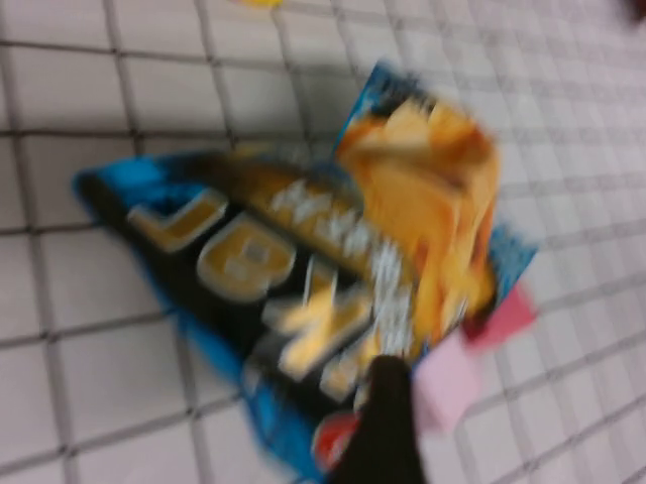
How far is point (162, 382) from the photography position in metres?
0.264

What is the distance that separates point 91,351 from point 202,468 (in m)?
0.069

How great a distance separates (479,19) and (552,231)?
0.199m

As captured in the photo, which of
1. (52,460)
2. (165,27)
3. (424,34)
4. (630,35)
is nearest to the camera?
(52,460)

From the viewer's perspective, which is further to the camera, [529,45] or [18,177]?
[529,45]

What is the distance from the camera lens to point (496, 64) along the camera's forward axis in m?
0.530

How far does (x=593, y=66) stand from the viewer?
626mm

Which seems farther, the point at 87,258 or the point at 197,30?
the point at 197,30

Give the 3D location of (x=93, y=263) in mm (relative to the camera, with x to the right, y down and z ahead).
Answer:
(-97, 6, 263)

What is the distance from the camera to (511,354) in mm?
411

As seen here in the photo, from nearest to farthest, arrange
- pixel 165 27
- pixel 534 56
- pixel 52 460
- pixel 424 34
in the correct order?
pixel 52 460, pixel 165 27, pixel 424 34, pixel 534 56

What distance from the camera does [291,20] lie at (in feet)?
1.248

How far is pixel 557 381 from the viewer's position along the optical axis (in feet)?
1.405

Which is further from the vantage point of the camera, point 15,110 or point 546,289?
point 546,289

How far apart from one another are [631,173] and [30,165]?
21.28 inches

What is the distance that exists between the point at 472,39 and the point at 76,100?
35.8 centimetres

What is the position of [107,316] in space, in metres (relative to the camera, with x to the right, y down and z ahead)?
(-0.090, 0.028, 0.259)

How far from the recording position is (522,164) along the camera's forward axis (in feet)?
1.647

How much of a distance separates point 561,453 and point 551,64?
1.191ft

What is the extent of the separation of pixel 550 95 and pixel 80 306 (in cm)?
46.8

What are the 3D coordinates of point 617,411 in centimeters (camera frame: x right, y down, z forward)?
(22.0, 12.0, 45.5)

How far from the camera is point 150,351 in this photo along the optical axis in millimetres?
265

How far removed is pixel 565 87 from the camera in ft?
1.910
